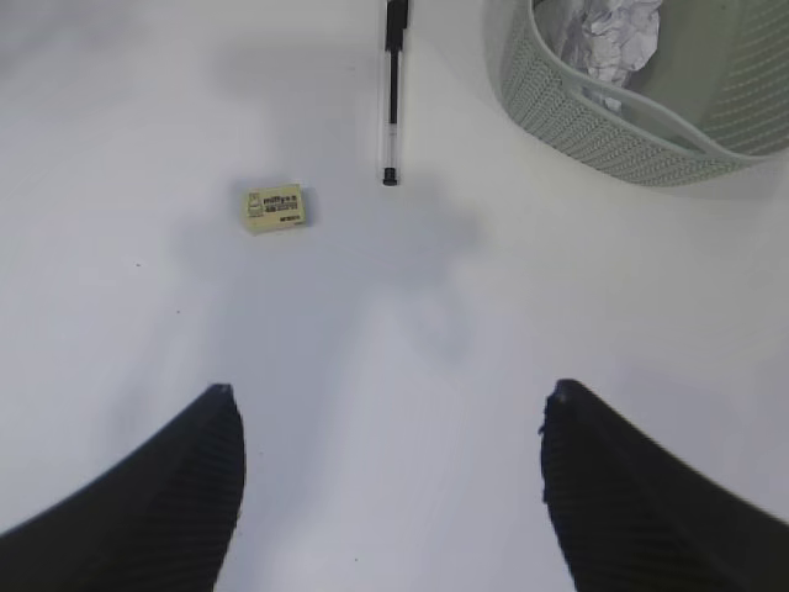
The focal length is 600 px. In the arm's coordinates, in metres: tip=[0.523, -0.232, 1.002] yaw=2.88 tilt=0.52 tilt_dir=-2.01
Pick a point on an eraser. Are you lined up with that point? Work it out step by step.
Eraser: at (269, 209)
Going straight down, the gripper lands at: (344, 352)
Error right in the image ~ -0.041 m
Error up in the image ~ 0.079 m
Image right, in the arm's axes = (cos(yaw), sin(yaw)) = (cos(2.88), sin(2.88)) = (-0.966, 0.259)
Image up, in the arm's axes = (-sin(yaw), cos(yaw)) = (-0.259, -0.966)
Move = error right * image right + error up * image up = -0.041 * (-0.966, 0.259) + 0.079 * (-0.259, -0.966) = (0.019, -0.087) m
New position = tip + move = (0.523, -0.232) + (0.019, -0.087) = (0.542, -0.319) m
Distance to move = sqrt(0.019**2 + (-0.087)**2) = 0.089 m
Lined up (within 0.02 m)? 0.089 >= 0.02, so no
